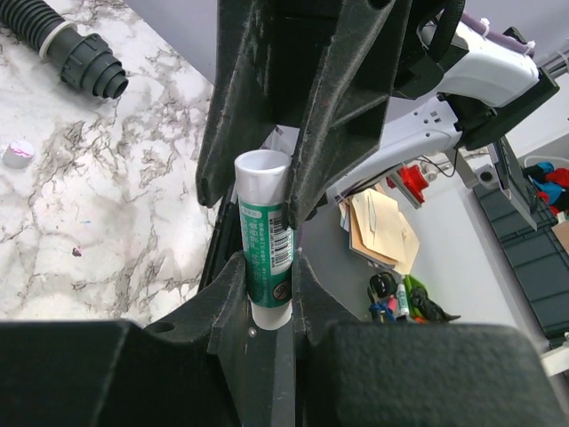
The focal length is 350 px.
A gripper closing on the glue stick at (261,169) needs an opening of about 18 millimetres.
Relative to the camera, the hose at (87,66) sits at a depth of 386 millimetres.
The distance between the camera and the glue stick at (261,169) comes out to 111 millimetres.
